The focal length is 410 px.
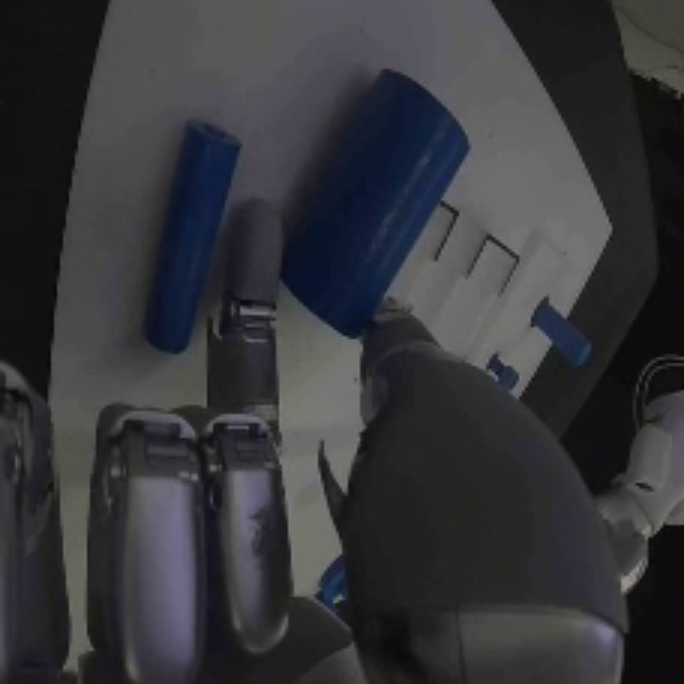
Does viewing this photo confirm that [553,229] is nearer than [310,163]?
No

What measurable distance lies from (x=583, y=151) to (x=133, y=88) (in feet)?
0.85

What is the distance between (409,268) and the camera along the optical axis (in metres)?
0.16

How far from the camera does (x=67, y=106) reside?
76 mm

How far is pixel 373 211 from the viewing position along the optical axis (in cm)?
11.2

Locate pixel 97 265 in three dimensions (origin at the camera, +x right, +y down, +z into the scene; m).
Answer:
(-0.067, -0.018, 0.097)

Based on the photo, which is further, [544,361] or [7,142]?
[544,361]

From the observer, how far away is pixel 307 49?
0.10 meters

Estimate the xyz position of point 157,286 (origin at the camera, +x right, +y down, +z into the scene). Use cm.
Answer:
(-4.9, -1.2, 10.0)

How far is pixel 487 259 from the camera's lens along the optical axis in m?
0.18

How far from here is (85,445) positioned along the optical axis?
0.392ft

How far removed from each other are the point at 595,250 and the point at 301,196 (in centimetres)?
30.8

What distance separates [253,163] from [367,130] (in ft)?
0.11

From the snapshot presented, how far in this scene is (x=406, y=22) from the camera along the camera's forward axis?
11.9 cm

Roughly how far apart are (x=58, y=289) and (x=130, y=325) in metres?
0.03

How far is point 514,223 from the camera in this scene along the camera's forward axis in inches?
8.41

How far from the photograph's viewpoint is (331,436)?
0.661 ft

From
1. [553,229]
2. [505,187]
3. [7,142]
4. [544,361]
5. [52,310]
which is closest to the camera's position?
[7,142]

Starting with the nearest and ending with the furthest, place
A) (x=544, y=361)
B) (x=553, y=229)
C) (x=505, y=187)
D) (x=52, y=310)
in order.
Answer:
(x=52, y=310) → (x=505, y=187) → (x=553, y=229) → (x=544, y=361)

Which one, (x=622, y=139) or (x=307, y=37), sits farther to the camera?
(x=622, y=139)

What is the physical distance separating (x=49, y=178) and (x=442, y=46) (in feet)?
0.43

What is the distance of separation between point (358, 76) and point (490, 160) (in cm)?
8.6

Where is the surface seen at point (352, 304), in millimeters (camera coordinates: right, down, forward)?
(3, -9, 118)
